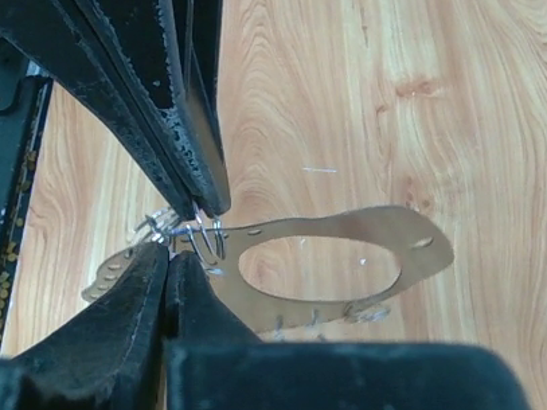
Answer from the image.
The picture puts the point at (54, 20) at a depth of 10 cm.
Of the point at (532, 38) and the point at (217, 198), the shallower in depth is the point at (217, 198).
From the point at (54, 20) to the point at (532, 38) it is 43 cm.
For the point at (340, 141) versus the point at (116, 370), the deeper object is the point at (340, 141).
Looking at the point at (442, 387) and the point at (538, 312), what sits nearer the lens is the point at (442, 387).
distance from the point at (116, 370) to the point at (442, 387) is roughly 5 cm
